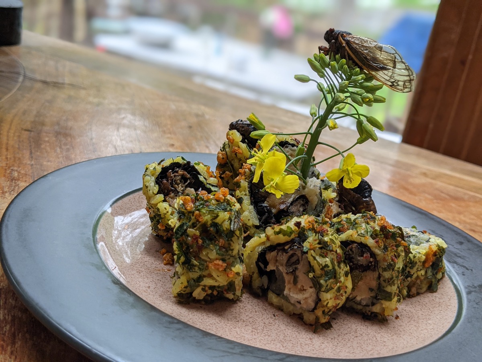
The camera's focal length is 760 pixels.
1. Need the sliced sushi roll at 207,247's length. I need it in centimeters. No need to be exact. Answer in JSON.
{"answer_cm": 4}
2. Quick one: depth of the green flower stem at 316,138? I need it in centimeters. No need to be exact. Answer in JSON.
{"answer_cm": 31}
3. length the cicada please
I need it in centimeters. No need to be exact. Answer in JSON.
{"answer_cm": 4}
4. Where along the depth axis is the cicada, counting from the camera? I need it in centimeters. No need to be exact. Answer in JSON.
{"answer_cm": 30}
